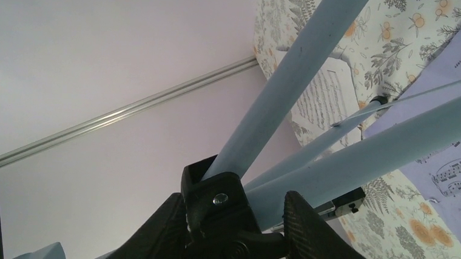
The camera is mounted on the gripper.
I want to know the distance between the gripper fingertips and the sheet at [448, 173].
Around 32.6 centimetres, I'd say.
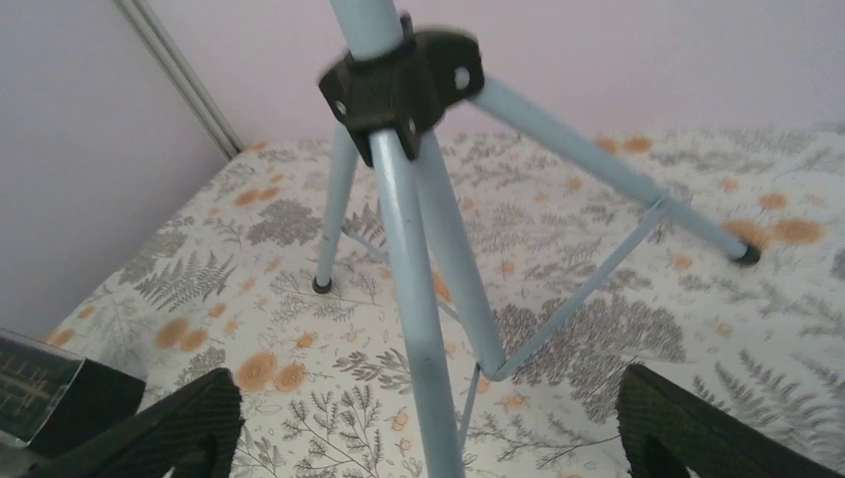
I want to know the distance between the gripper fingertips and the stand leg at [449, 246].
Around 11.4 centimetres, I'd say.
